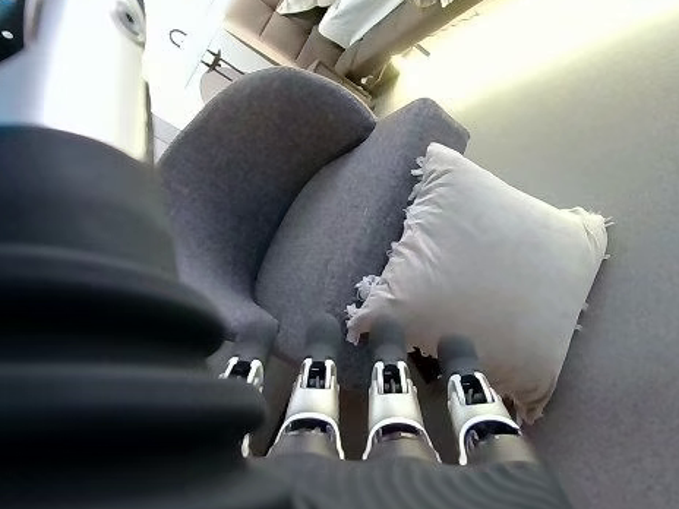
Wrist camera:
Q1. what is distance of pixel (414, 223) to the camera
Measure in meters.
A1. 0.819 meters

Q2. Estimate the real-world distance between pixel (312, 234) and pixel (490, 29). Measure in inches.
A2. 43.8 inches

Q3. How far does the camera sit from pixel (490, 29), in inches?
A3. 62.6 inches

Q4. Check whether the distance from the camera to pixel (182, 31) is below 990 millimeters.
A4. No

